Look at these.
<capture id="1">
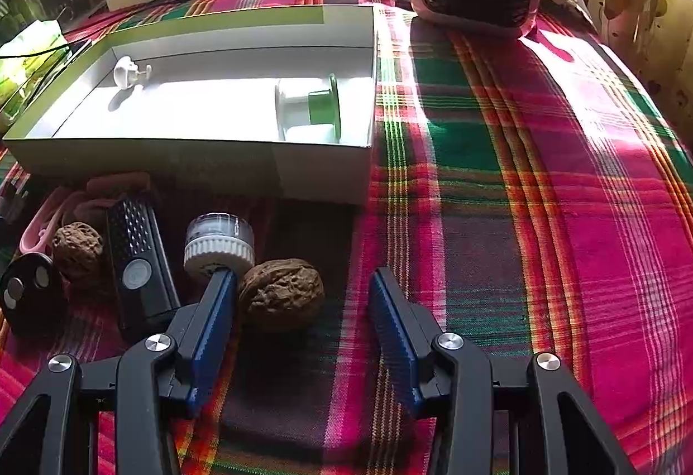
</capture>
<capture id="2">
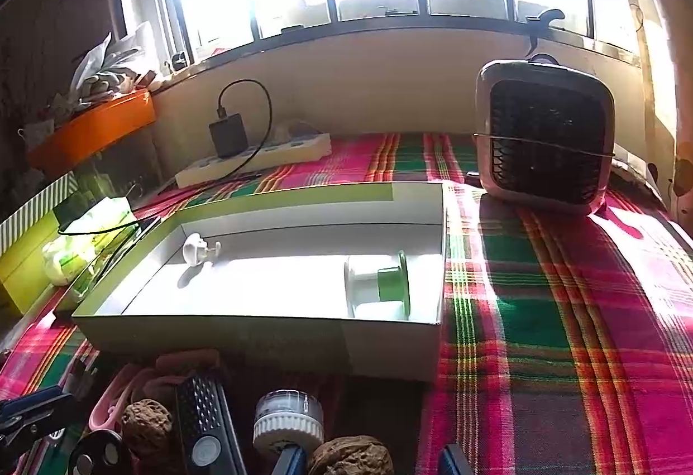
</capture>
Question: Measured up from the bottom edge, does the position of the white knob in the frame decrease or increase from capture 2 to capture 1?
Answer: Increase

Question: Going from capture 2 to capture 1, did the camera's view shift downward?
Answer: Yes

